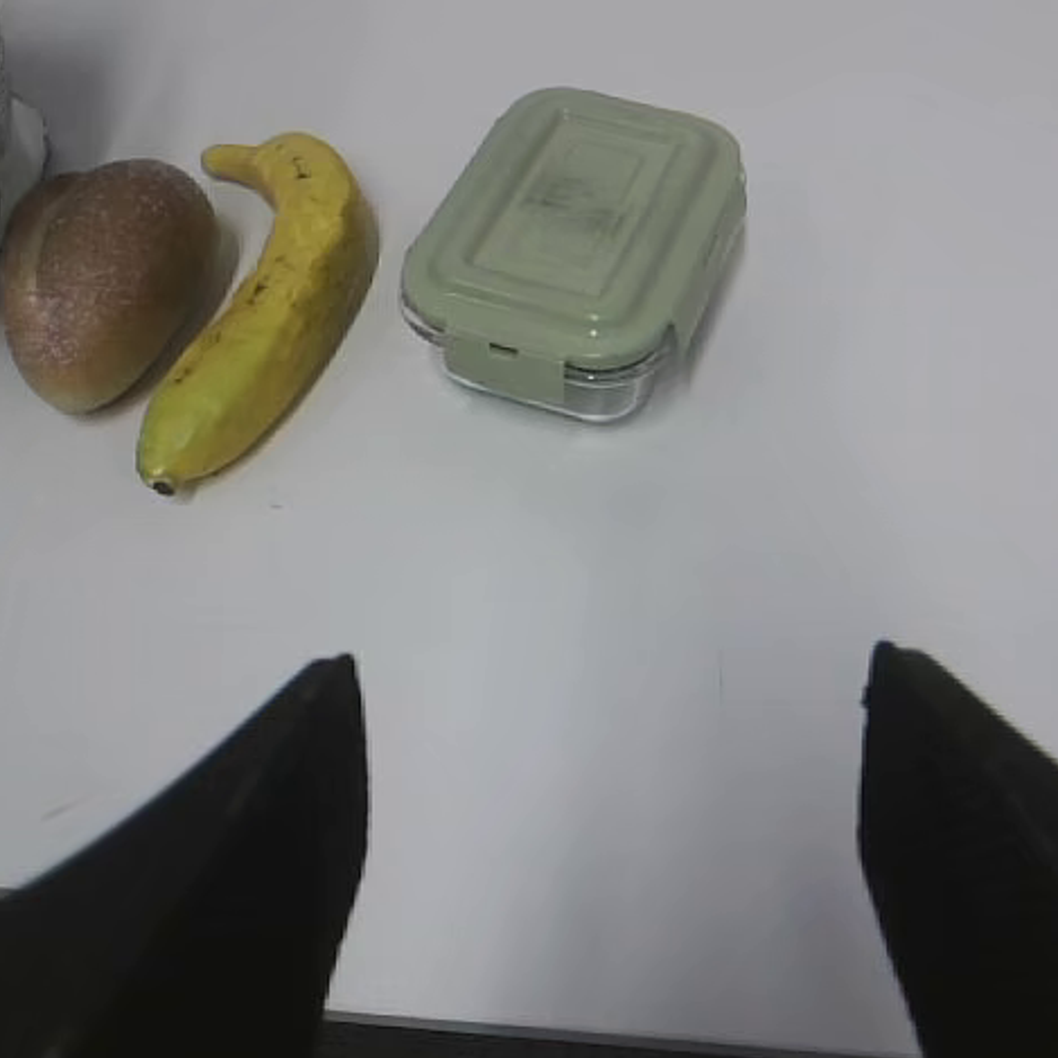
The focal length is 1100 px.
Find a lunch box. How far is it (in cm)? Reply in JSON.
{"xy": [574, 249], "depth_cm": 40.5}
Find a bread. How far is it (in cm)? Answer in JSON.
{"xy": [109, 280], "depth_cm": 40.1}
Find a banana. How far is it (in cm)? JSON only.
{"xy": [269, 296], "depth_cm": 42.0}
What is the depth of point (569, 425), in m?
0.43
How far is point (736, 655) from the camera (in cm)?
37.6
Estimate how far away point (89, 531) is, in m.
0.40
